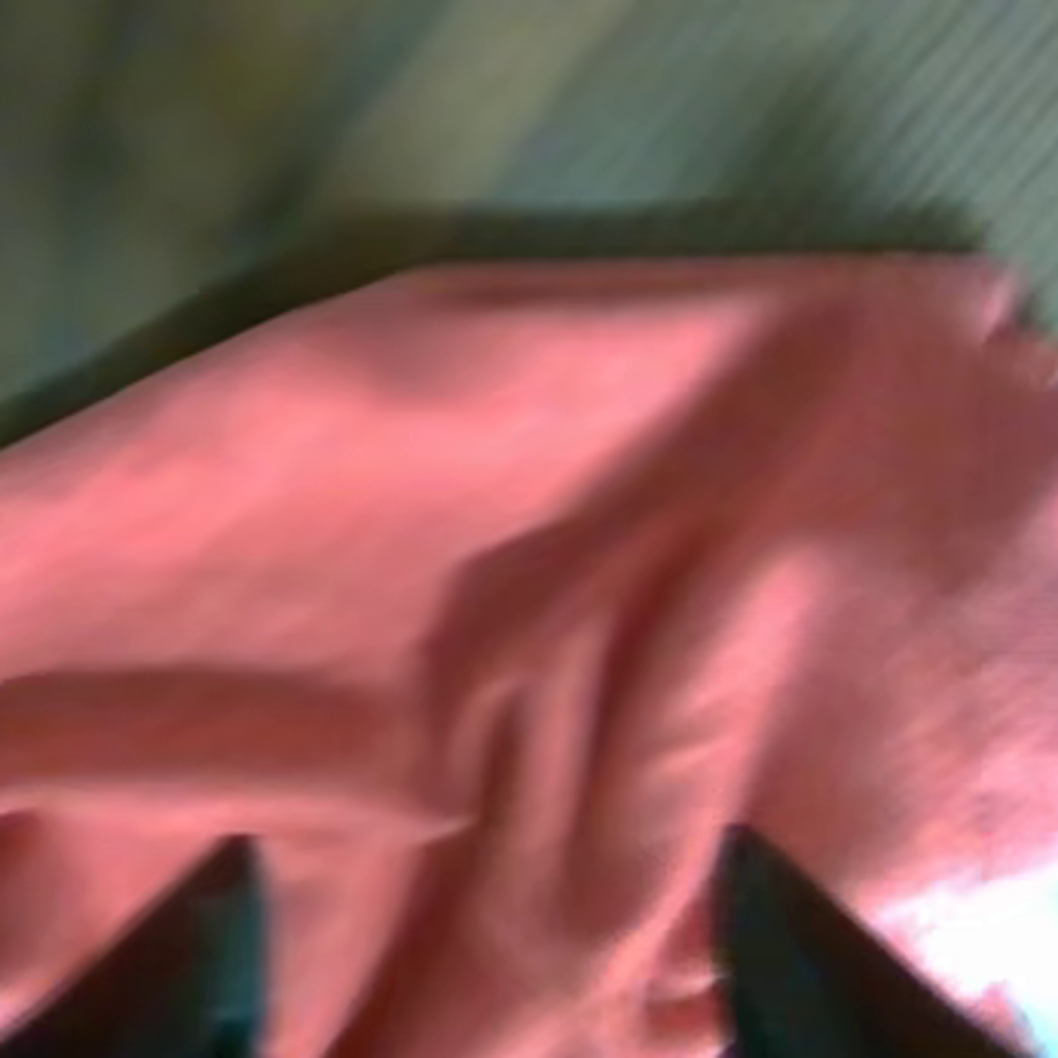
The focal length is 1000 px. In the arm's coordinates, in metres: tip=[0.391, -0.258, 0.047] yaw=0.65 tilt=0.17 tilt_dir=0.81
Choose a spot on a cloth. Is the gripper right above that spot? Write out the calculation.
Cloth: at (570, 564)
Where the gripper would land: (419, 639)
Error right in the picture ≈ 0.021 m
Error up in the picture ≈ 0.011 m
Picture right, in the arm's axes = (cos(yaw), sin(yaw)) = (cos(0.65), sin(0.65)) = (0.796, 0.605)
Picture up, in the arm's axes = (-sin(yaw), cos(yaw)) = (-0.605, 0.796)
Move = error right × picture right + error up × picture up = 0.021 × (0.796, 0.605) + 0.011 × (-0.605, 0.796) = (0.010, 0.021) m
Goal = tip + move = (0.391, -0.258) + (0.010, 0.021) = (0.401, -0.237) m
Length of the move = √(0.010² + 0.021²) = 0.023 m
Lined up (within 0.02 m)? 0.023 ≥ 0.02, so no
